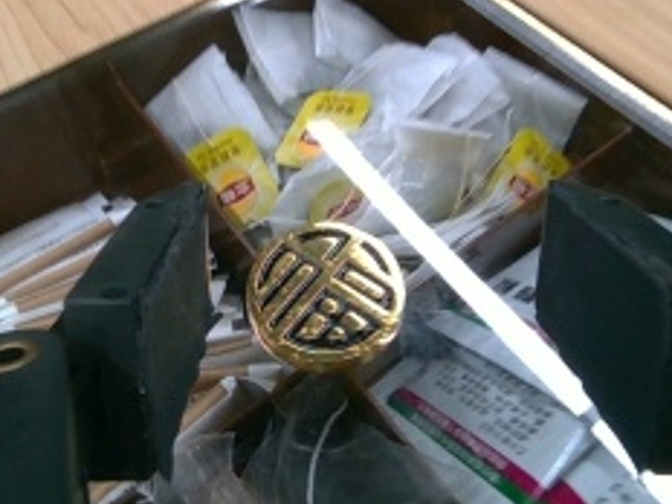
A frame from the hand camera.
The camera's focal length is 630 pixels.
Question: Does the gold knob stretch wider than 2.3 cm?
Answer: yes

